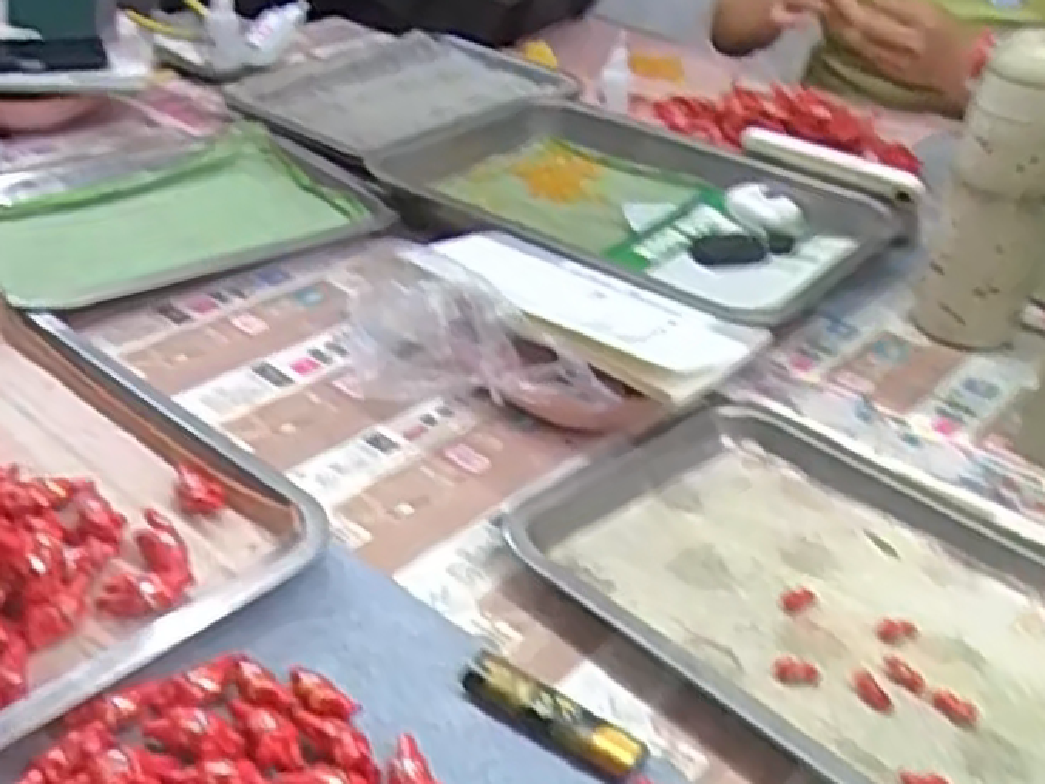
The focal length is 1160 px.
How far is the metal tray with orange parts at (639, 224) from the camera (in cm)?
90.8
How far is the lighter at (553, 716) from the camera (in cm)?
48.1
